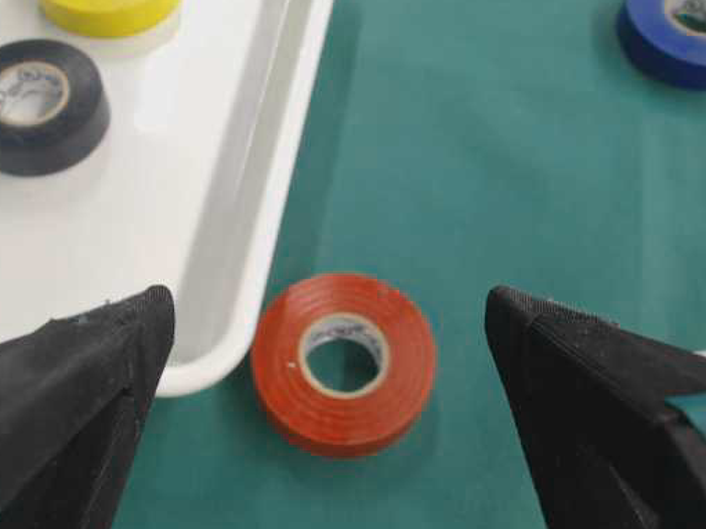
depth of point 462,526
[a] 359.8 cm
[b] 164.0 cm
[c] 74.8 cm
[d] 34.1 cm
[d]
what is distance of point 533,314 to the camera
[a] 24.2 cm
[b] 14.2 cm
[b]
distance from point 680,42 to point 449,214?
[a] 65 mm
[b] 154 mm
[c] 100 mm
[b]
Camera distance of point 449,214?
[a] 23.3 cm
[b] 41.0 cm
[b]
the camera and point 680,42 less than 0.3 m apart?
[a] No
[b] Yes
[a]
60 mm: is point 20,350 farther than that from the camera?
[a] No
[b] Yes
[b]
